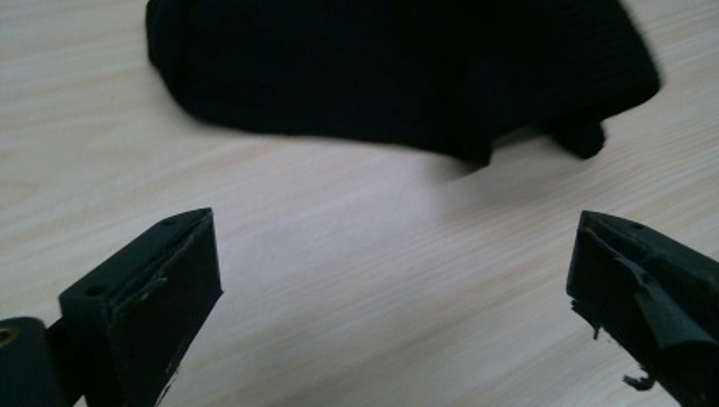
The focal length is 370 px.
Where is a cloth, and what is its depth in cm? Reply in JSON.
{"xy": [399, 72], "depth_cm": 18.0}
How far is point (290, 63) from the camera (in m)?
0.178
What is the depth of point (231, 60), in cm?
17.3
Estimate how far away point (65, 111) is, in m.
0.162
